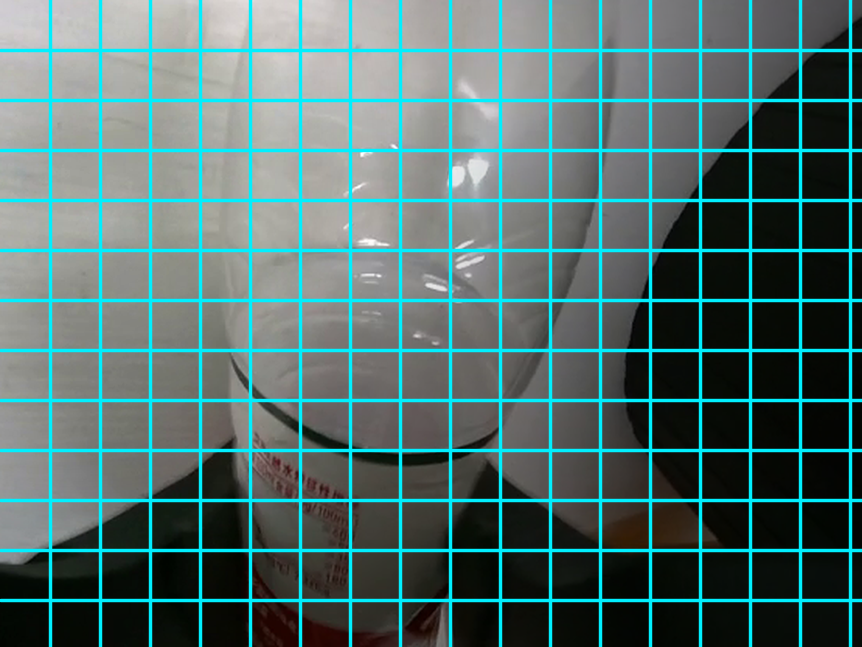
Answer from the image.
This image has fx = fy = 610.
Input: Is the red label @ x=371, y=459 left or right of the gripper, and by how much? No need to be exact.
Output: Right 5mm
